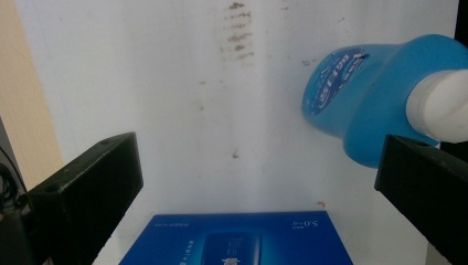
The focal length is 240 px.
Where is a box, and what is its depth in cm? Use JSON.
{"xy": [272, 239], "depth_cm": 28.1}
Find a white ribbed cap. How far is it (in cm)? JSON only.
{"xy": [437, 99], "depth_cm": 10.4}
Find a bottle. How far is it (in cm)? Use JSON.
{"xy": [385, 89], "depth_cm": 12.9}
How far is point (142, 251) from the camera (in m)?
0.28
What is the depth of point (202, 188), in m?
0.33
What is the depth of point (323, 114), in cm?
21.0
